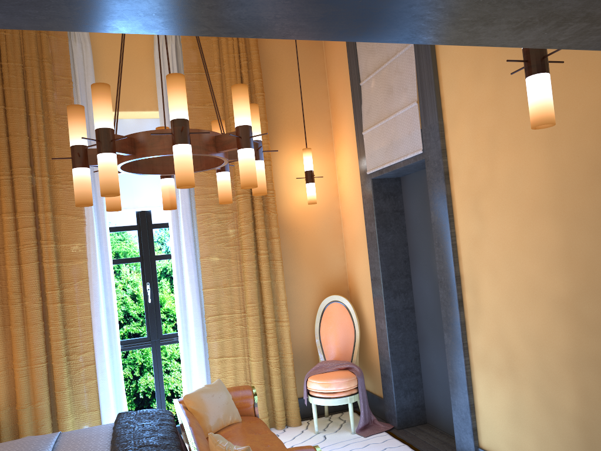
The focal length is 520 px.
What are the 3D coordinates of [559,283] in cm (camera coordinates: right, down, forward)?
(133, 24, 268)

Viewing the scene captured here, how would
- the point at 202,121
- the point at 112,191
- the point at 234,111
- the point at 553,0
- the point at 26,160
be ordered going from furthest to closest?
the point at 202,121
the point at 26,160
the point at 234,111
the point at 112,191
the point at 553,0

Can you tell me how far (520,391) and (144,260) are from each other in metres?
3.36

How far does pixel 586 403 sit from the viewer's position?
2.58 meters

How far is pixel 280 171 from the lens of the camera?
5090 millimetres

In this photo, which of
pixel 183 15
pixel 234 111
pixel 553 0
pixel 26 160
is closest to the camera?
pixel 183 15

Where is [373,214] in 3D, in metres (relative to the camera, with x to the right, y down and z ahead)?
(0.63, -0.19, 4.51)

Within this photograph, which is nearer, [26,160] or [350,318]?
[26,160]

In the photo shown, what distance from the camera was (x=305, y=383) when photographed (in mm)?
4600

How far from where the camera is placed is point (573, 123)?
2.51m

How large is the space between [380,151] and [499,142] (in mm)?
1364

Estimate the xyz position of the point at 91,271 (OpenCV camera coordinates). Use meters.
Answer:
(-1.74, 0.29, 4.35)

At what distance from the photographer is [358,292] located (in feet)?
16.5

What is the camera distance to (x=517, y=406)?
305cm

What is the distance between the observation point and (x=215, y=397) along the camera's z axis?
12.2 feet

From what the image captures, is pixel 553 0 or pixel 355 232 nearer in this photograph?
pixel 553 0

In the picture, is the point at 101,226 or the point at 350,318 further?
the point at 350,318

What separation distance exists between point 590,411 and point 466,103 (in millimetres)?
1869

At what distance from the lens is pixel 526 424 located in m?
3.00

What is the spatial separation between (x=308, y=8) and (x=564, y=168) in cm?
197

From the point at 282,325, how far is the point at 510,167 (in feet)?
8.59

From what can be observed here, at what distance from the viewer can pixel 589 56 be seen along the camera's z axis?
7.85ft

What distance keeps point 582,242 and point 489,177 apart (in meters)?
0.75
